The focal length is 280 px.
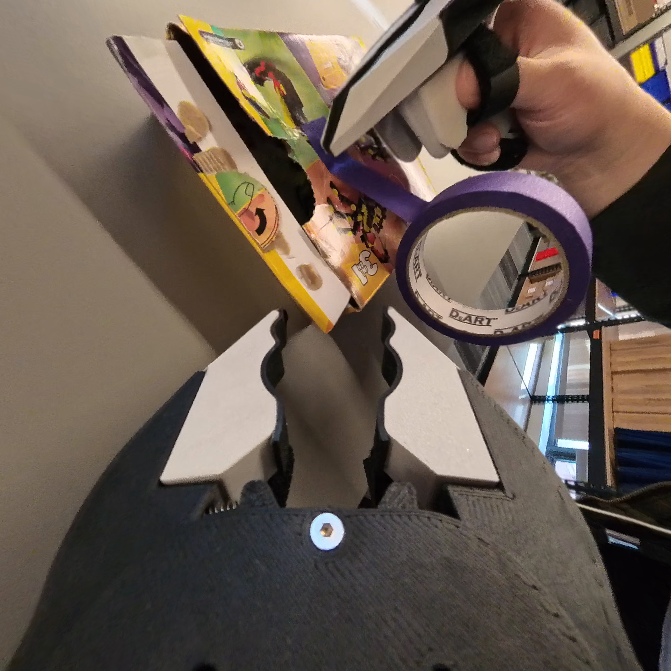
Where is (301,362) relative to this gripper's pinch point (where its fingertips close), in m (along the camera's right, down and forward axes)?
(-0.020, 0.031, 0.020)

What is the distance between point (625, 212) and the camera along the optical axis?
0.20m

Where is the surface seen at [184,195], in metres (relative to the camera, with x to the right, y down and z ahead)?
(-0.078, -0.072, 0.145)

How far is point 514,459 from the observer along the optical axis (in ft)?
0.21

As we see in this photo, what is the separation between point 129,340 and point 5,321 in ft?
0.12

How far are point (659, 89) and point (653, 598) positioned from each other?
449.8cm

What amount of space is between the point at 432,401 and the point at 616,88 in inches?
8.81

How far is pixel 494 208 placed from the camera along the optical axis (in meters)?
0.13

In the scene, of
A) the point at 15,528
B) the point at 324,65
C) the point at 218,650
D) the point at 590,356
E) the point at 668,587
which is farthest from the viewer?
the point at 590,356

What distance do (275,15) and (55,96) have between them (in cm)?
18.9

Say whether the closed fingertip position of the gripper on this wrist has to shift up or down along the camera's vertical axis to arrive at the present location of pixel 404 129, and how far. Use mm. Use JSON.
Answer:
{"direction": "up", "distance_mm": 112}

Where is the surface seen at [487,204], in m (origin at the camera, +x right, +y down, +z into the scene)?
(0.068, -0.059, 0.127)

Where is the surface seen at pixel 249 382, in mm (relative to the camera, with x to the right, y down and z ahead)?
(-27, 15, 89)

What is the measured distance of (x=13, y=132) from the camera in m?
0.11

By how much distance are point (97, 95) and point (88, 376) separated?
0.417ft

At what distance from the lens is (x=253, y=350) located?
102 mm

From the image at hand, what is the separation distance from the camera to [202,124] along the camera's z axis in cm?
11.6

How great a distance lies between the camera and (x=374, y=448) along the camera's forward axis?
0.632 ft

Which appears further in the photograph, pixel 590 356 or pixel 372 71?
pixel 590 356

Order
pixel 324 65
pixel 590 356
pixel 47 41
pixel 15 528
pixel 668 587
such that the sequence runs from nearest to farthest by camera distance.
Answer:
pixel 15 528
pixel 47 41
pixel 324 65
pixel 668 587
pixel 590 356

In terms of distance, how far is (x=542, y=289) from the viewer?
267.4 cm

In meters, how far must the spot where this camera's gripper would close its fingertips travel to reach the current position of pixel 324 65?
0.15

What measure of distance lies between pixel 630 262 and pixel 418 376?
0.817 feet

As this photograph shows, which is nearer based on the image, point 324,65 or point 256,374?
point 256,374

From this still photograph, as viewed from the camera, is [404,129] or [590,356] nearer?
[404,129]

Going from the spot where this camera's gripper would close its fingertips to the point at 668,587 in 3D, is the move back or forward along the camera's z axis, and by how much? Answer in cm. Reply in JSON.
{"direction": "forward", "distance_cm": 3.9}

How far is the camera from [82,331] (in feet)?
0.36
